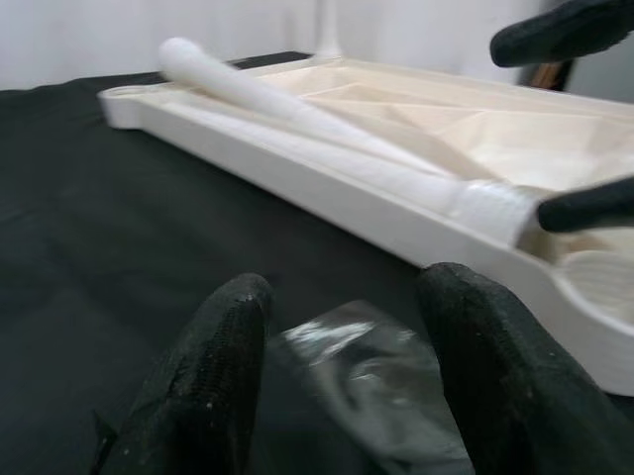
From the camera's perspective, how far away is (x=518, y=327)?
6.6 cm

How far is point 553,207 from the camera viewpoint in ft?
0.541

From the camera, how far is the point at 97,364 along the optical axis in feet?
0.546

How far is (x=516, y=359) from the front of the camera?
0.201 ft

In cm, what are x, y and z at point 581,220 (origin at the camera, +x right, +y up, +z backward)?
(10.3, 0.6, -15.8)

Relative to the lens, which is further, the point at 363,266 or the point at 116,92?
the point at 116,92

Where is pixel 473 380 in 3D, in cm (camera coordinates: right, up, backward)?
(2.7, -2.6, -7.1)

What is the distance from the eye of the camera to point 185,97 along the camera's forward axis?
0.382 m

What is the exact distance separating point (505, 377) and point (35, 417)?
16.3 centimetres

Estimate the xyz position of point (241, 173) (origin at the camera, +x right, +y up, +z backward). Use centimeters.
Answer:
(-5.9, 4.6, -30.1)

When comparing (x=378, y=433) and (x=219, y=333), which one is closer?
(x=219, y=333)

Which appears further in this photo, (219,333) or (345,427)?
(345,427)

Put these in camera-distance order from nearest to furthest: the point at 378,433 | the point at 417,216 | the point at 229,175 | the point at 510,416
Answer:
the point at 510,416 → the point at 378,433 → the point at 417,216 → the point at 229,175

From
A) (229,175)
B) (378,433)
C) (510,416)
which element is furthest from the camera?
(229,175)

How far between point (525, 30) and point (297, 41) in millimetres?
760

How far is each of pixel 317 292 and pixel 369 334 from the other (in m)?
0.037

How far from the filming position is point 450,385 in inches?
3.22

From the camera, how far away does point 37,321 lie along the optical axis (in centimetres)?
18.7

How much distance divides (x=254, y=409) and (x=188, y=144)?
0.301m

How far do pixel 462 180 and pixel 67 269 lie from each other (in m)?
0.218

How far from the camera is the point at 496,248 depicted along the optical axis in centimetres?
18.4

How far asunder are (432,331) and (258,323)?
4.0 centimetres

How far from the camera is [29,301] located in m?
0.198
